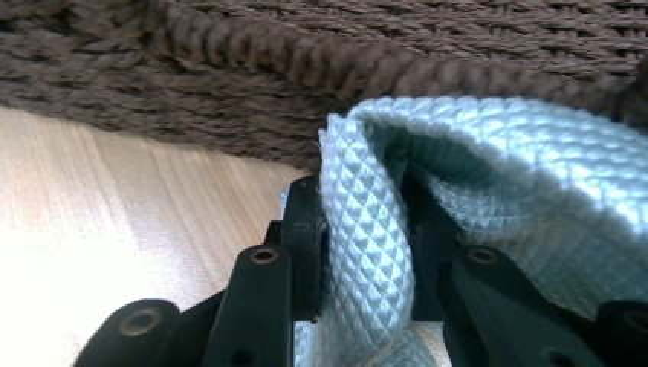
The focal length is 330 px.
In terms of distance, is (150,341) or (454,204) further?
(454,204)

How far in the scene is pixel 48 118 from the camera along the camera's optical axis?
0.14 meters

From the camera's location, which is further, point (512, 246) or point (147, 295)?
point (147, 295)

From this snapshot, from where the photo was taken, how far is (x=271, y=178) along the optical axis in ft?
0.42

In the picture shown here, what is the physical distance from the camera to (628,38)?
0.14 m

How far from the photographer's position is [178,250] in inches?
4.79

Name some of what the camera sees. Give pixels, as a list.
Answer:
- basket wall [230, 61]
- cloth [535, 167]

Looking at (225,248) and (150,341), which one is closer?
(150,341)

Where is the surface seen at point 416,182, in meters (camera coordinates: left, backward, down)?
(-0.025, -0.090, 0.000)

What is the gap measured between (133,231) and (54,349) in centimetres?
4.5

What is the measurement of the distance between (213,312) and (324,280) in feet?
0.08

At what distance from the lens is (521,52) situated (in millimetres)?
142

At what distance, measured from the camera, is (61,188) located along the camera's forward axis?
0.433 feet

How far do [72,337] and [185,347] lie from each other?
8.6cm

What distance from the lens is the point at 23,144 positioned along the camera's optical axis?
0.14 metres

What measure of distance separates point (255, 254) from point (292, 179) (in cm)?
5.9

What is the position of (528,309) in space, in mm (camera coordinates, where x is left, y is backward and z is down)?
(-34, -55, 21)

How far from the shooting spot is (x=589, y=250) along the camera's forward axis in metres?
0.07
